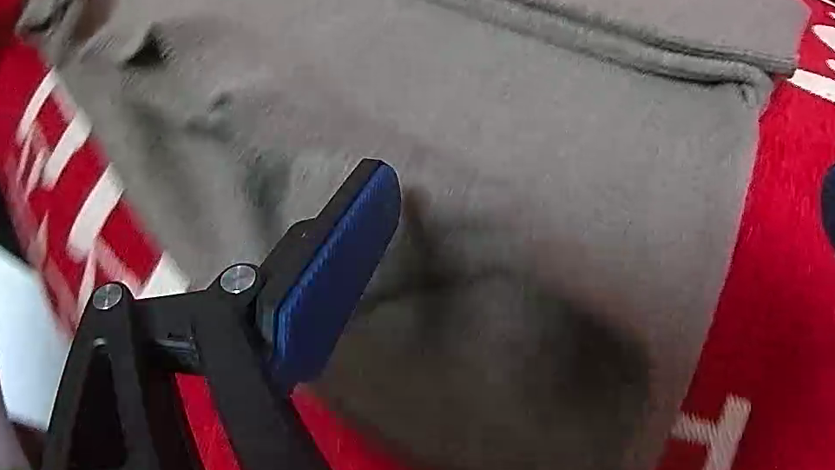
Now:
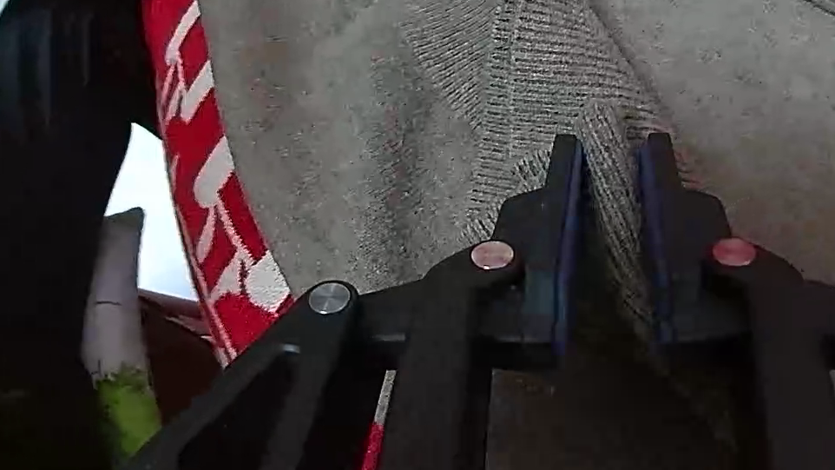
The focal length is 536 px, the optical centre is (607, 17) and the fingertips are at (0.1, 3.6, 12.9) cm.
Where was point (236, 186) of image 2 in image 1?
[121, 218]
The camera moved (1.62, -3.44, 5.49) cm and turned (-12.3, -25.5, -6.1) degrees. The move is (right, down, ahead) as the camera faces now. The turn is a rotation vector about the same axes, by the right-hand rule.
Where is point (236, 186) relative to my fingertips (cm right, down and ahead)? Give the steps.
In image 1: (121, 218)
Lens distortion: too large to triangulate
Depth ≈ 15.8 cm
Right of the camera ≈ -13.9 cm
Down from the camera ≈ 6.3 cm
Offset = (right, down, depth) − fingertips = (-13.9, 6.3, 15.8) − (0.1, 3.6, 12.9) = (-14.0, 2.7, 2.9) cm
Between the fingers? no
